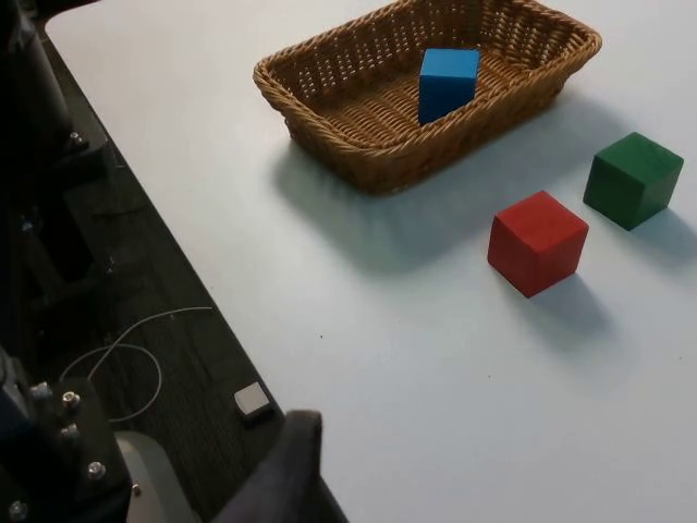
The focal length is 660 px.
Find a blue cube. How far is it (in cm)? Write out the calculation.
Pixel: (447, 82)
Opposite edges: (418, 85), (475, 87)
Span in pixels = sqrt((475 - 418)^2 + (87 - 85)^2) = 57 px
True span ≈ 5.0 cm
Distance from the camera = focal length * true span / span in pixels = 660 * 5.0 / 57 = 57.9 cm
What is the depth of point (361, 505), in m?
0.395
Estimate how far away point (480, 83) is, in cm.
69.3
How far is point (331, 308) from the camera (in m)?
0.500
